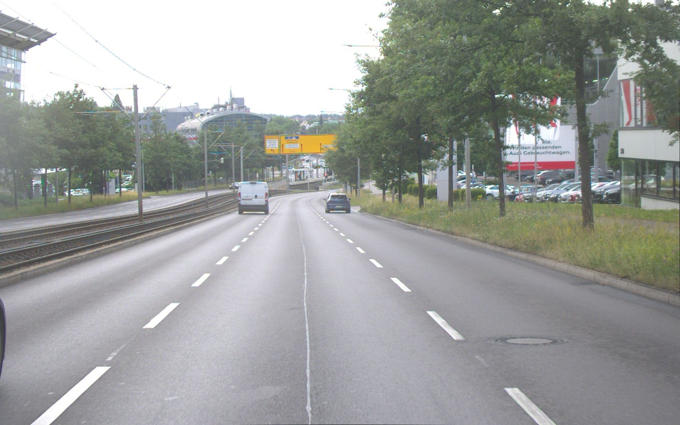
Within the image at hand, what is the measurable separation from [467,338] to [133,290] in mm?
7331

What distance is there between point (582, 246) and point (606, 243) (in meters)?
1.10

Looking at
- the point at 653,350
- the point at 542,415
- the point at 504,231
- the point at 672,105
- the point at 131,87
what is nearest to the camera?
the point at 542,415

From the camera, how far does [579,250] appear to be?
80.4 feet

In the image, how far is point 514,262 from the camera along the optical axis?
25.5m

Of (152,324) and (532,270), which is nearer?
(152,324)

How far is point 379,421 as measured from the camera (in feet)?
26.3

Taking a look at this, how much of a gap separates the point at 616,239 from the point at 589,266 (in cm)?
351

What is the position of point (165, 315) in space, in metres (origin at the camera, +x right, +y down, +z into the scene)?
(-2.13, 1.31, 14.98)

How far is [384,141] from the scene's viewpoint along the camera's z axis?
246ft

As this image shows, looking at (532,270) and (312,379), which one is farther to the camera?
(532,270)

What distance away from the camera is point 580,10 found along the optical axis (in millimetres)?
23525

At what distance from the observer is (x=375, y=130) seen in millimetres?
75263

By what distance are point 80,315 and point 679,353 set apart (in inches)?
288

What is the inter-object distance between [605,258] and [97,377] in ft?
45.0

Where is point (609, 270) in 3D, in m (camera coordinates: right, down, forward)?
(4.61, 1.05, 20.54)

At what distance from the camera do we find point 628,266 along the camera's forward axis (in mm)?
19242

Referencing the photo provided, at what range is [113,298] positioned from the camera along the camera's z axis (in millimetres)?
16987

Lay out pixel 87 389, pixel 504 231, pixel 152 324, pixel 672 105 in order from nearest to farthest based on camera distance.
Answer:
pixel 87 389 < pixel 152 324 < pixel 672 105 < pixel 504 231

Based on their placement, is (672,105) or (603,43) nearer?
(672,105)

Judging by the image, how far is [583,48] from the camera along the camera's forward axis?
2652cm

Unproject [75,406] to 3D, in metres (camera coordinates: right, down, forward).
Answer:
(-1.85, 1.39, 8.58)

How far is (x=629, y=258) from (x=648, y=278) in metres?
1.77
